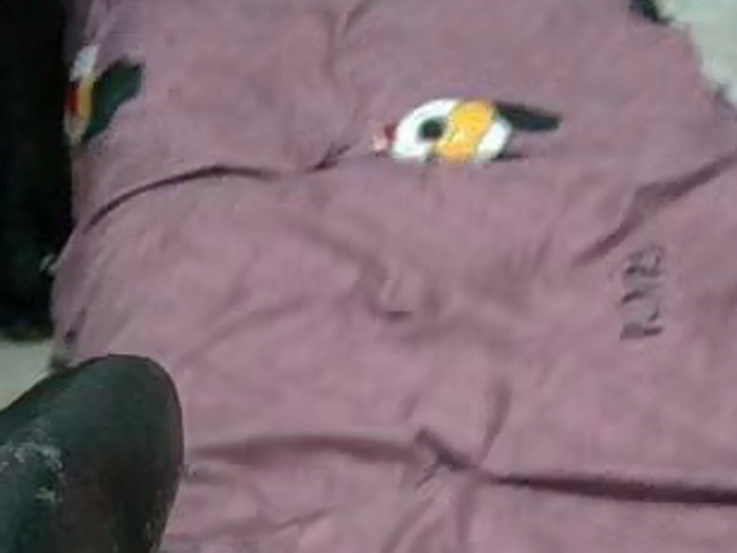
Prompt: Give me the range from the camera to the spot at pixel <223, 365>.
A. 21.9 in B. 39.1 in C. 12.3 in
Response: A. 21.9 in

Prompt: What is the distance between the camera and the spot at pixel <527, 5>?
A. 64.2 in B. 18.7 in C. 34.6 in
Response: C. 34.6 in

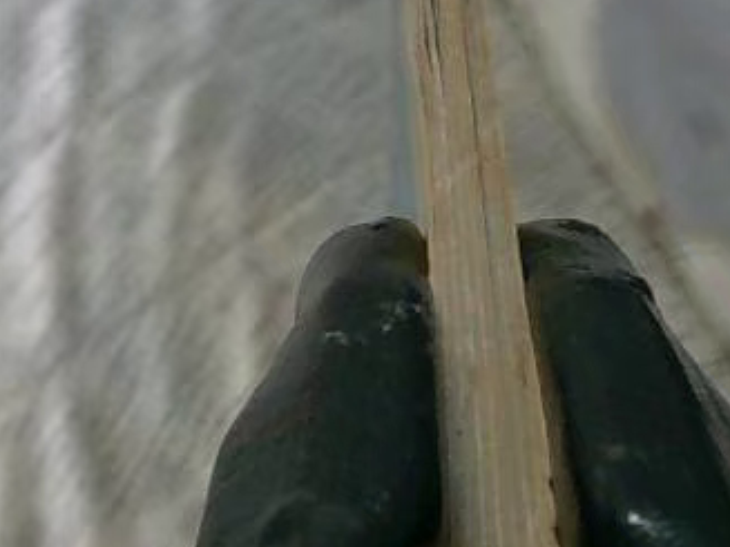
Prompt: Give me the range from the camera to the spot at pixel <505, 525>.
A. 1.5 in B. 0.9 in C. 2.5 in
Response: C. 2.5 in

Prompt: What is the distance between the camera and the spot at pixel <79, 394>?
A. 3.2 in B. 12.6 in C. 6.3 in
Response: B. 12.6 in

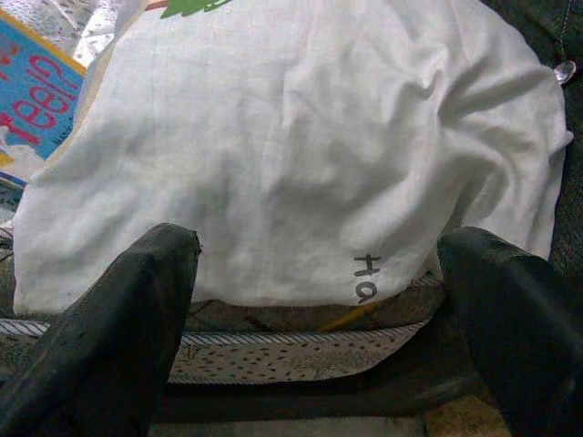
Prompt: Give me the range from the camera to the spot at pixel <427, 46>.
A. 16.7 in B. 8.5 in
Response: B. 8.5 in

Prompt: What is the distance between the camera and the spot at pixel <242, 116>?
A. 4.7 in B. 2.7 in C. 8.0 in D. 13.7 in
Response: C. 8.0 in

